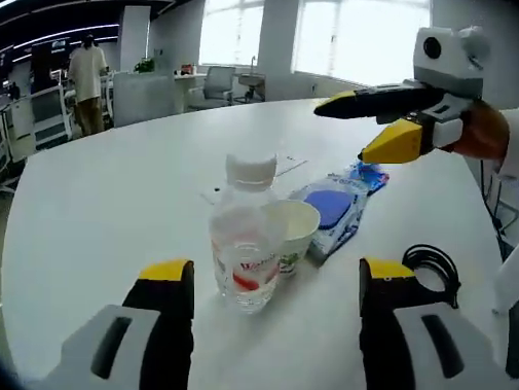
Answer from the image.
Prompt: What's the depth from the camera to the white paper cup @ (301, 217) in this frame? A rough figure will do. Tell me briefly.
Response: Looks like 9 inches.

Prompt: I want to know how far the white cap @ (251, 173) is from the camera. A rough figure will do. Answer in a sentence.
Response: The white cap @ (251, 173) sits about 5 inches away.

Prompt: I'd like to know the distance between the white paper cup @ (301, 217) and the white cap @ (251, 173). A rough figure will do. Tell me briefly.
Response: Best guess: 5 inches.

